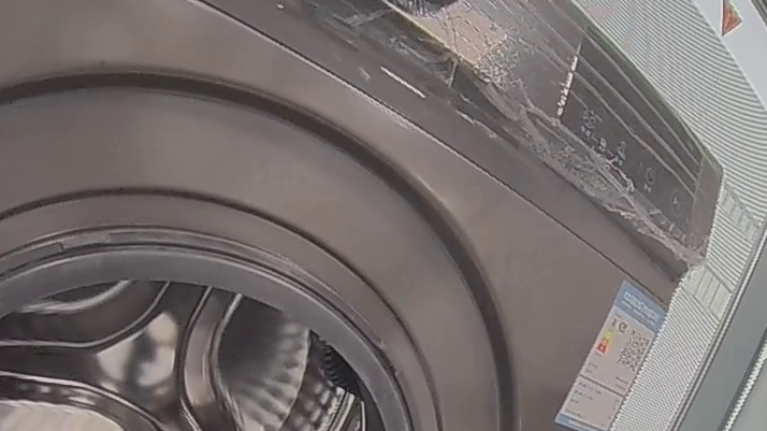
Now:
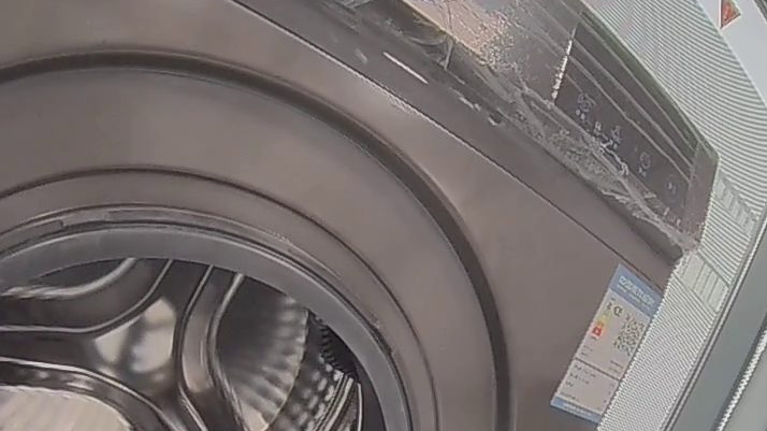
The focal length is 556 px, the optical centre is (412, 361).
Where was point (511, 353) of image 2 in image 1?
[516, 370]
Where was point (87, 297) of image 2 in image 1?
[89, 311]
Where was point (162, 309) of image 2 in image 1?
[164, 323]
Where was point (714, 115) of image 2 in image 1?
[716, 123]
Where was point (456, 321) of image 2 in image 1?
[459, 339]
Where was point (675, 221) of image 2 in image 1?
[680, 237]
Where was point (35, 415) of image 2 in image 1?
[37, 429]
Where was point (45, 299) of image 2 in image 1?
[47, 313]
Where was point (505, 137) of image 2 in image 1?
[509, 154]
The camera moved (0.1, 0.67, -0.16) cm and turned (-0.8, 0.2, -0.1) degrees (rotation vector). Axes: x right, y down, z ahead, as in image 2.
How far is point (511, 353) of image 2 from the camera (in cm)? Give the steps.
Match in image 1: (516, 370)
Lens distortion: small
With the camera's turn undone = (516, 370) rotated by (0.8, -0.2, 0.1) degrees = (514, 362)
Shift in y = 362 - 353 = 9 px, too small to triangulate
Depth: about 35.9 cm
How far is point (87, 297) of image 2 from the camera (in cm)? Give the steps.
Match in image 1: (89, 311)
Lens distortion: too large to triangulate
Depth: about 48.0 cm
